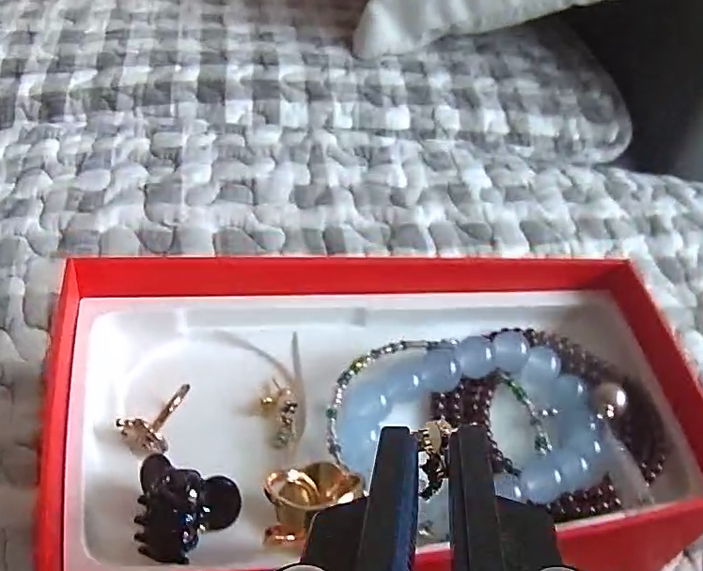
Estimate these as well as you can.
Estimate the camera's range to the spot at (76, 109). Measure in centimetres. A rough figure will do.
36
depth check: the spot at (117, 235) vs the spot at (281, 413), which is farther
spot at (117, 235)
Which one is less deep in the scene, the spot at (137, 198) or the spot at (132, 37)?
spot at (137, 198)
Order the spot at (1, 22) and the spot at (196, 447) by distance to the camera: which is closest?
spot at (196, 447)
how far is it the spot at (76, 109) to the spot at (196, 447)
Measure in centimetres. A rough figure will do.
25
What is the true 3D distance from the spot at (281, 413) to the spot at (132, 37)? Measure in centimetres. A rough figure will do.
32
